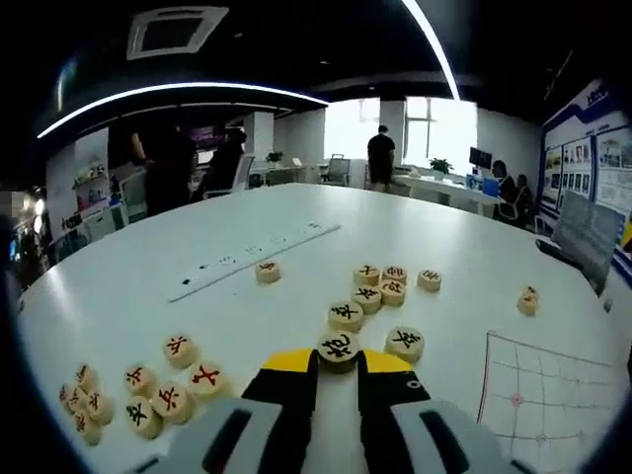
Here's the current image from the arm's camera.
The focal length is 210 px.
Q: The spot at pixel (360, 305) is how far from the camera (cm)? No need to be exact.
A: 17
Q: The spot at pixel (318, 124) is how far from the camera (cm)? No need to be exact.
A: 491
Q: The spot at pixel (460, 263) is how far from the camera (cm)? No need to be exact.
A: 25
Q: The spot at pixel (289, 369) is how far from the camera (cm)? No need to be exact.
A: 8
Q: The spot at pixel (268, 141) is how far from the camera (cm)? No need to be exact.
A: 527
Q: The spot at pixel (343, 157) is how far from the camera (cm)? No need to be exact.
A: 432
